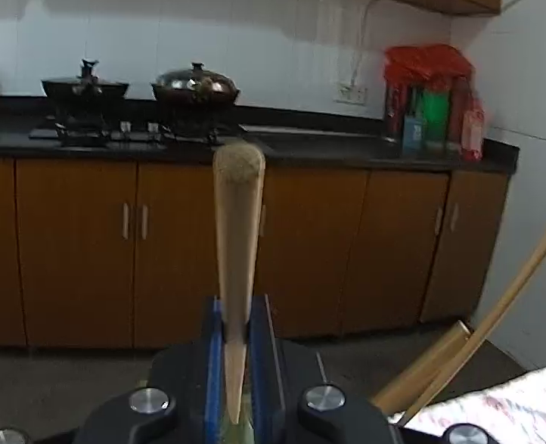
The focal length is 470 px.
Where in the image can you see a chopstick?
[237,248]

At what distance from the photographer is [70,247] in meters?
1.351

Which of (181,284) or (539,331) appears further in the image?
(539,331)

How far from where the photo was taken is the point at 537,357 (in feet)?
5.569

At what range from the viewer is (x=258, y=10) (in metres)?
1.856

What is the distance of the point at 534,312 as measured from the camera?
1.735m

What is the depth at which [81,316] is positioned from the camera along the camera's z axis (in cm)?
143.6

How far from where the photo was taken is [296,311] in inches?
67.09

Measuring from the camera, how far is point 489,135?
2002mm

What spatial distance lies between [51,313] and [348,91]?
1.589 m

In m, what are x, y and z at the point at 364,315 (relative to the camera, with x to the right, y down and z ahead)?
(0.368, 0.373, 1.817)

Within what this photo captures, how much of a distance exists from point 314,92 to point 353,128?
0.260 m

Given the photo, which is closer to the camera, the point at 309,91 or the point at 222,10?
the point at 222,10

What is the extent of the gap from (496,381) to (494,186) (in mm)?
820

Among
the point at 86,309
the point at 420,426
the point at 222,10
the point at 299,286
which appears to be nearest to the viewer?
the point at 420,426

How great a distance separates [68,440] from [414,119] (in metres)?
2.069

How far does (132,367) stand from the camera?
60.04 inches

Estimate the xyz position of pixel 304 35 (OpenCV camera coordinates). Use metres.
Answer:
(0.150, -0.826, 1.958)
